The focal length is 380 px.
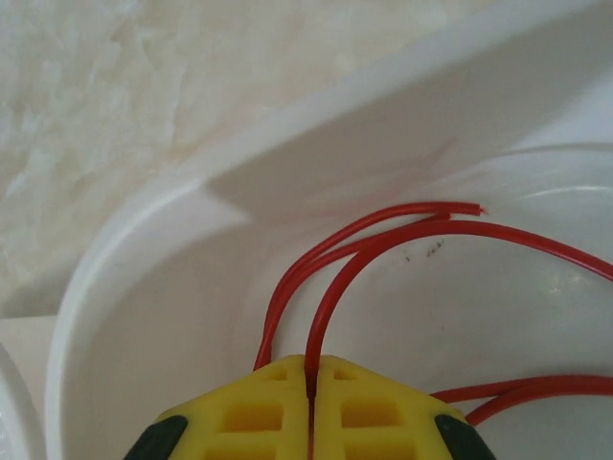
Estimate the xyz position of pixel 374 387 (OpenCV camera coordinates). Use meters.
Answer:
(0.013, 0.030, 0.073)

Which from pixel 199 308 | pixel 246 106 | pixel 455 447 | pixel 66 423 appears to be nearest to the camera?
pixel 455 447

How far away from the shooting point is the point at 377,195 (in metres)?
0.10

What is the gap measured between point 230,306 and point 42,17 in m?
0.19

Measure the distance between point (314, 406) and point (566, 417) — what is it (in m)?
0.07

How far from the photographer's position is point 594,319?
0.09 metres

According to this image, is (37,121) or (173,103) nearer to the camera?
(173,103)

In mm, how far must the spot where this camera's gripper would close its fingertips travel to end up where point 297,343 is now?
30

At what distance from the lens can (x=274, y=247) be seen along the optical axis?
0.11 metres

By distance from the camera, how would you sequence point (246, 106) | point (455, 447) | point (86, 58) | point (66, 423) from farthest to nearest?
point (86, 58) → point (246, 106) → point (66, 423) → point (455, 447)

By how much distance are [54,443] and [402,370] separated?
0.09 m

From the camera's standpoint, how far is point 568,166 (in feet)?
0.28

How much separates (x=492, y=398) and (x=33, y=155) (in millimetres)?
226

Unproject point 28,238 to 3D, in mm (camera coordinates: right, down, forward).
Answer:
(-142, 2, 190)

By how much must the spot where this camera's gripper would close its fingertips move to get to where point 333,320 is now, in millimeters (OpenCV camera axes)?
(8, -8, 26)

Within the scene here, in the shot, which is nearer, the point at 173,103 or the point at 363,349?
the point at 363,349

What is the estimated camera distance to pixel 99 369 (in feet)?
0.28

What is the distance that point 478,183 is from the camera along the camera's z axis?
0.09 metres

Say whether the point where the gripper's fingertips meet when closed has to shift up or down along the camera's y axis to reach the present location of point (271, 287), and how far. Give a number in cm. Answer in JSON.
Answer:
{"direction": "up", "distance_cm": 1.8}

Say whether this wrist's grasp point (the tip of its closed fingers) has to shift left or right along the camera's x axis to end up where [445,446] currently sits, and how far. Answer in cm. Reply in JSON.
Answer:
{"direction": "right", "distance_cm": 2.0}

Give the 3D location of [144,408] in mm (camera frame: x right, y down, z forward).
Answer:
(-41, 44, 93)

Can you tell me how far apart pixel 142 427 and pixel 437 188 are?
95mm

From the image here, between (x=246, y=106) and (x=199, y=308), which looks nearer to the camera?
(x=199, y=308)

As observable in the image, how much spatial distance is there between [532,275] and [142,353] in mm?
101

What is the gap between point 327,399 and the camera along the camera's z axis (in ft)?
0.23

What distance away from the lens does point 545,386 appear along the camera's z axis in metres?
0.10

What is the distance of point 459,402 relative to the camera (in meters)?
0.10
